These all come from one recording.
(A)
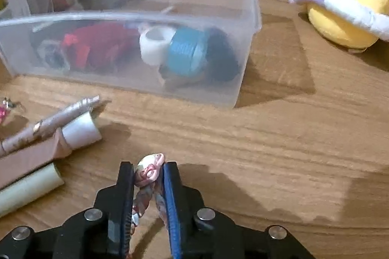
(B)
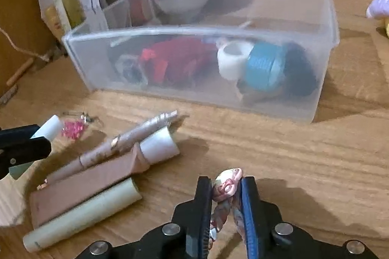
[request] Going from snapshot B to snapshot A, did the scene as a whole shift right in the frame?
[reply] no
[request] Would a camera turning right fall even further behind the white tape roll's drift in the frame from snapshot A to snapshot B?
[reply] no
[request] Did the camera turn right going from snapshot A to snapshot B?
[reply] no
